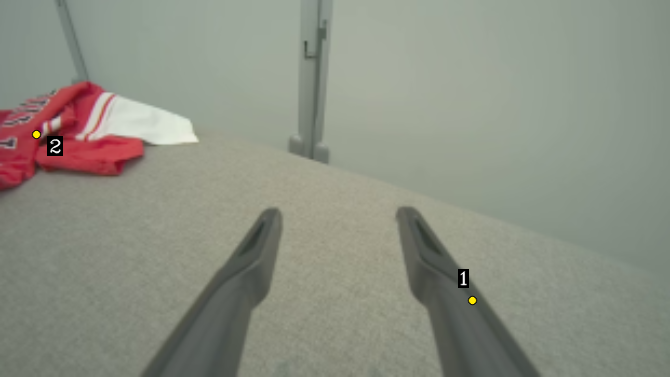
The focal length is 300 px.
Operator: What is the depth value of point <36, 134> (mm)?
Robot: 274
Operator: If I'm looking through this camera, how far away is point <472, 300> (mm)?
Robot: 70
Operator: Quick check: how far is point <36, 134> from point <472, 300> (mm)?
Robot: 394
